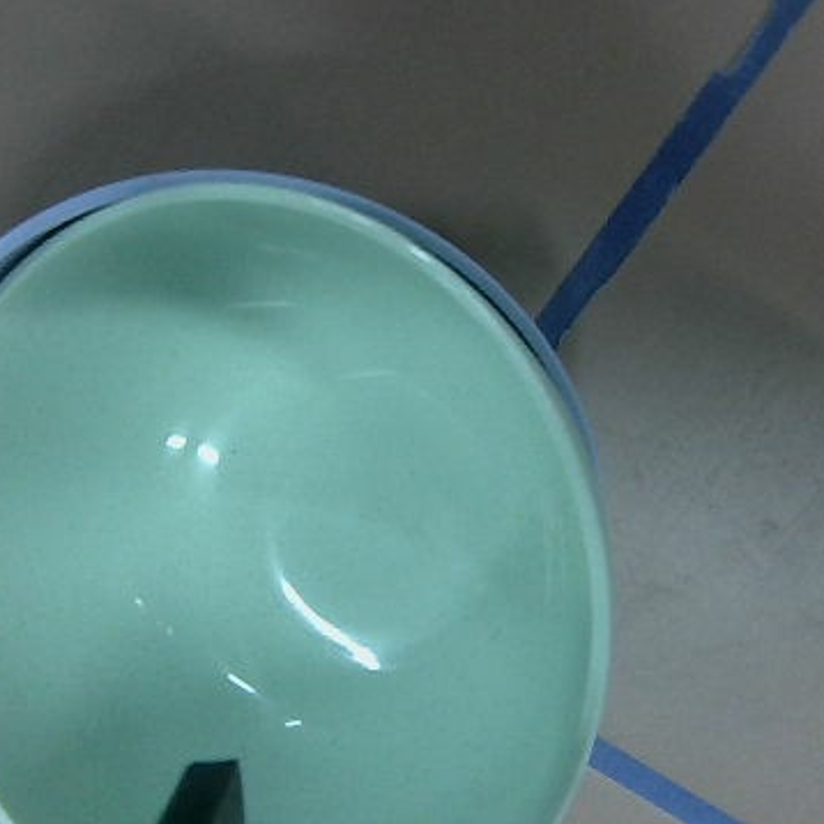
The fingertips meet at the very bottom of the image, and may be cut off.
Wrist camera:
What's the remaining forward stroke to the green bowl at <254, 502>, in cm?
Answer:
12.6 cm
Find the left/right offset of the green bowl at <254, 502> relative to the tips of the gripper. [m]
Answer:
left: 0.067 m
